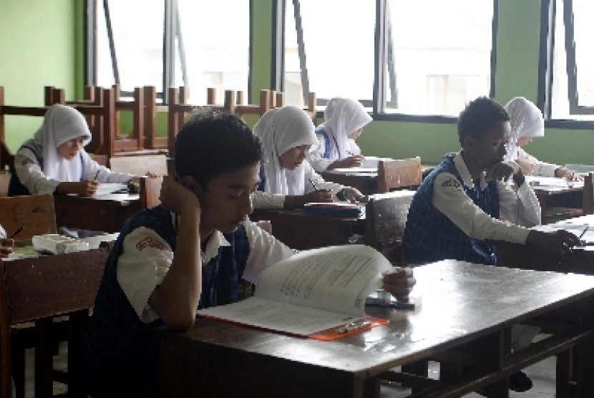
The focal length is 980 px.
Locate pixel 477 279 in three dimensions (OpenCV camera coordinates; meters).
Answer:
(0.39, 0.17, 2.10)

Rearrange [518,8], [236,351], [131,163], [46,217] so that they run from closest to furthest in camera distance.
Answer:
1. [236,351]
2. [46,217]
3. [131,163]
4. [518,8]

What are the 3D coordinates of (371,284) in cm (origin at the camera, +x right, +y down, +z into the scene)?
(13, 15, 174)

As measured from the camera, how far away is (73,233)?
459 centimetres

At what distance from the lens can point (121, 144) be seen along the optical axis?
675 centimetres

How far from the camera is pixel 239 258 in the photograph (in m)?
1.99

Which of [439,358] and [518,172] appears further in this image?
[518,172]

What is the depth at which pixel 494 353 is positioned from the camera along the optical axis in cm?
182

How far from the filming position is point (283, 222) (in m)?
3.85

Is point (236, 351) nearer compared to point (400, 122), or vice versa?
point (236, 351)

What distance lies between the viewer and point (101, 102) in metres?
6.96

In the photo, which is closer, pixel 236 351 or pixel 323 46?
pixel 236 351

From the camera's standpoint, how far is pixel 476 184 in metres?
3.39

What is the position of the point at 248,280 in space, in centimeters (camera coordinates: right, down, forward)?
(-10, 17, 206)

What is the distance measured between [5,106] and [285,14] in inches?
98.1

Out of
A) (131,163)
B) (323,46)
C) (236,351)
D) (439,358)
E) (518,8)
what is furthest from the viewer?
(323,46)

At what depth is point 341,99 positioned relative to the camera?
681cm

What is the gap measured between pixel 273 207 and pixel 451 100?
3.47m

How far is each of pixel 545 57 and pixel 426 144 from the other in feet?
3.46

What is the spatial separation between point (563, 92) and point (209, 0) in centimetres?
339

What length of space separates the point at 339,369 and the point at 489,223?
179 centimetres

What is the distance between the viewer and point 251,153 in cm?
177

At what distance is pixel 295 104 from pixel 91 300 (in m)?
5.79
